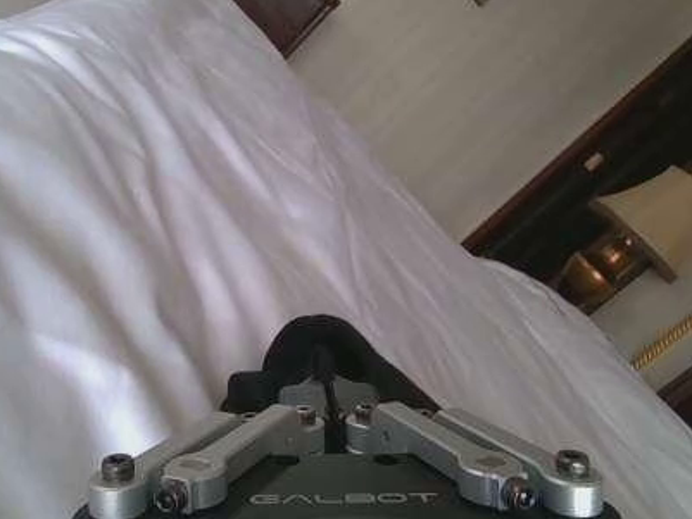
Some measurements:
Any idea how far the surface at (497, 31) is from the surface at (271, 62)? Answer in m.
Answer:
They're about 2.676 meters apart.
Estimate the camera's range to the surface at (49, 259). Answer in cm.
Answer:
I'd estimate 22.9 centimeters.
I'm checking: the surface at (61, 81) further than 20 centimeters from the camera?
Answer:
yes
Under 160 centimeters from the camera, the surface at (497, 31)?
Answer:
no
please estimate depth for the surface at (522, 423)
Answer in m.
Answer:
I'd estimate 0.680 meters.
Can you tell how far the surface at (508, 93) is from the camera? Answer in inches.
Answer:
Maybe 147.6 inches.
